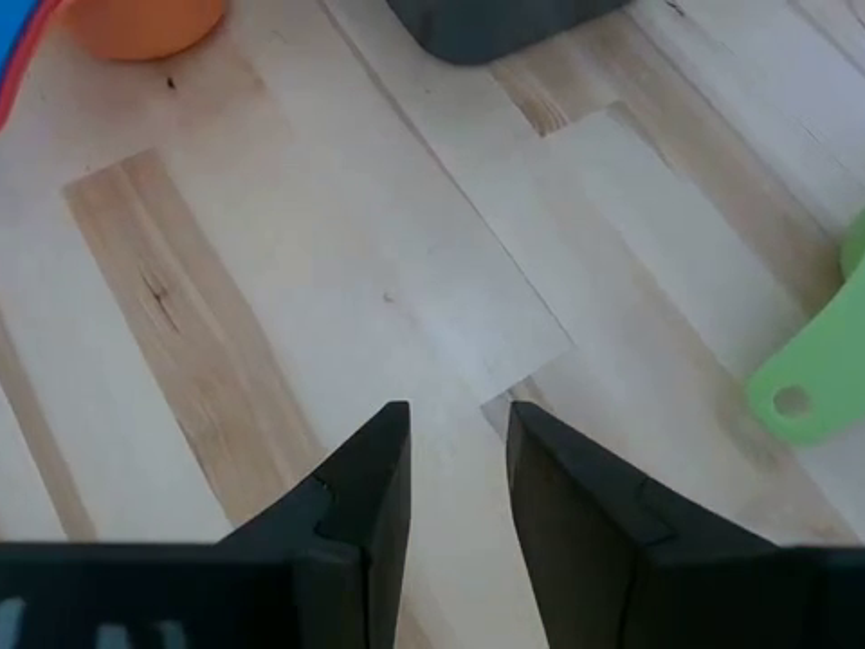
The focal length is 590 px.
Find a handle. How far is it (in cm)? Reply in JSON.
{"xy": [860, 350], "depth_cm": 18.9}
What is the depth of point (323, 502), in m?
0.067
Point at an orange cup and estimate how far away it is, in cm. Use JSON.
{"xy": [132, 29], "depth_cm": 21.5}
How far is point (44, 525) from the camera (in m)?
0.179
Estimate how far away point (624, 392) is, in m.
0.211
